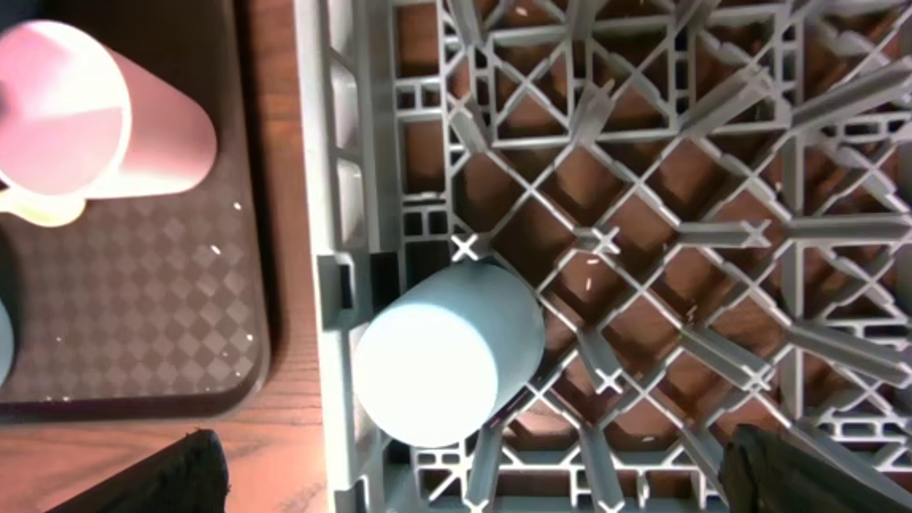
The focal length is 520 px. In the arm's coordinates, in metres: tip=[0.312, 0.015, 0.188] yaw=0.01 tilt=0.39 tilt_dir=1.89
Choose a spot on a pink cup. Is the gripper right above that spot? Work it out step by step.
Pink cup: pixel (92, 134)
Spot straight below the gripper: (497, 364)
Error right in the picture ~ -0.217 m
Error up in the picture ~ 0.102 m
Picture right, in the arm's axes = (cos(yaw), sin(yaw)) = (cos(0.01), sin(0.01)) = (1.000, 0.010)
Picture up, in the arm's axes = (-sin(yaw), cos(yaw)) = (-0.010, 1.000)
Move = error right * picture right + error up * picture up = -0.217 * (1.000, 0.010) + 0.102 * (-0.010, 1.000) = (-0.218, 0.100) m
New position = tip + move = (0.312, 0.015) + (-0.218, 0.100) = (0.094, 0.115) m
Distance to move = sqrt((-0.218)**2 + 0.100**2) = 0.240 m
Lined up (within 0.02 m)? 0.240 >= 0.02, so no
